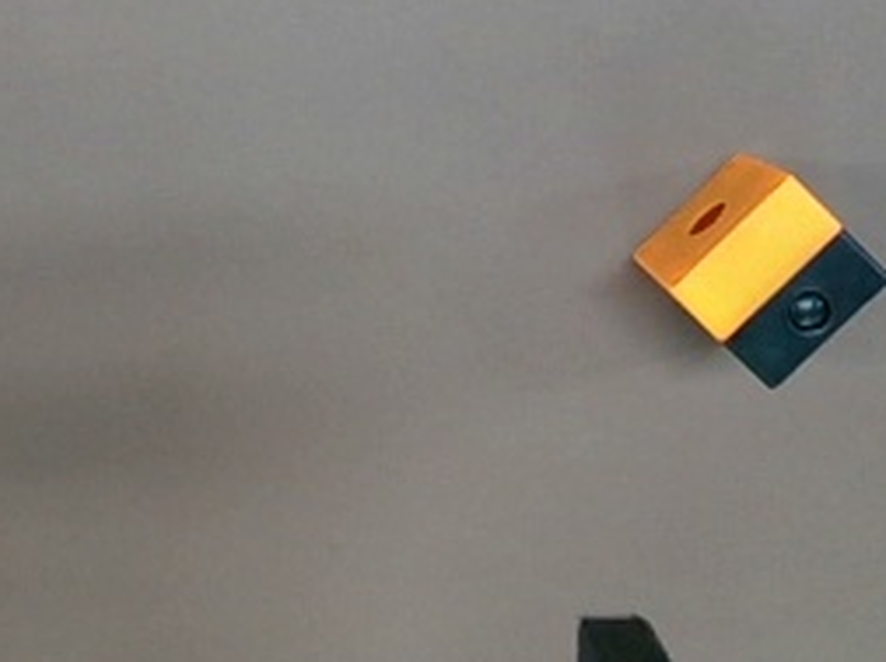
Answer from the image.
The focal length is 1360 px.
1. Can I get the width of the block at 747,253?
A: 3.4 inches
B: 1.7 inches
A: 3.4 inches
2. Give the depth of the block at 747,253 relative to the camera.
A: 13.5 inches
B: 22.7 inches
B: 22.7 inches
